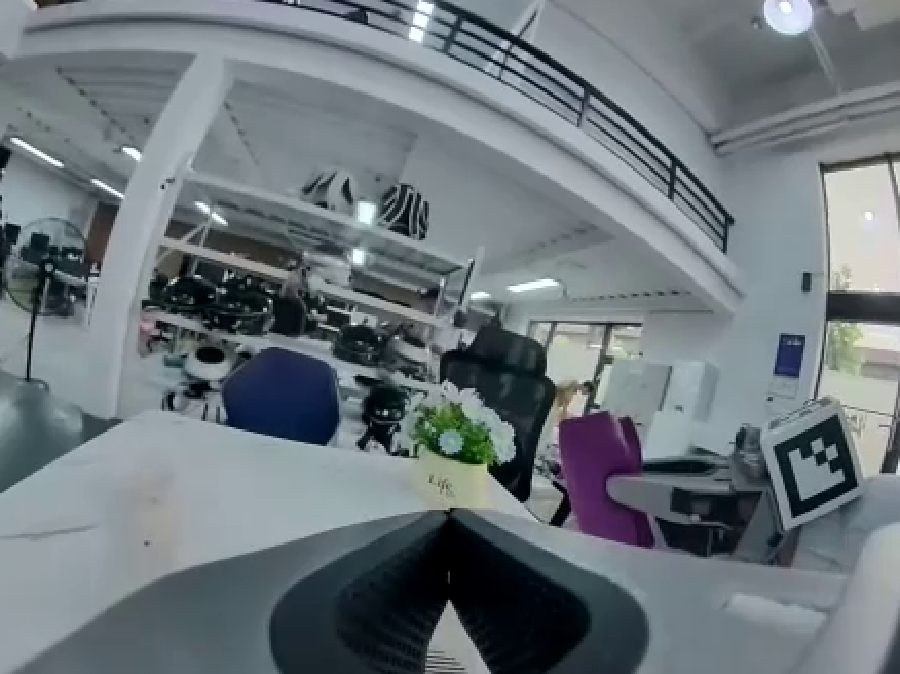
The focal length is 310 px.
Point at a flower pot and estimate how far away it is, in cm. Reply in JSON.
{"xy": [448, 481], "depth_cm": 46.5}
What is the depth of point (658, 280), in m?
3.416
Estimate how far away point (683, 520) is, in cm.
17.6
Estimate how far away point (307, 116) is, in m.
2.222
